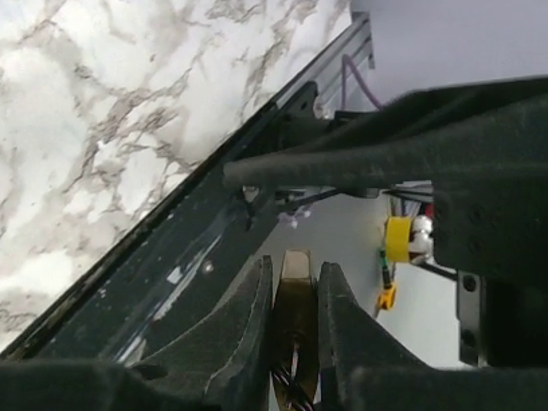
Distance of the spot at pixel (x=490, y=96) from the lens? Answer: It's roughly 14.6cm from the lens.
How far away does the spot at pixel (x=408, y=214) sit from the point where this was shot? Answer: 115.5cm or so.
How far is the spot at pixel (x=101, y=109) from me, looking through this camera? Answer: Roughly 37.9cm.
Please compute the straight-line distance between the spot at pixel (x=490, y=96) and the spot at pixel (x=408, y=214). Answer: They're about 103.9cm apart.
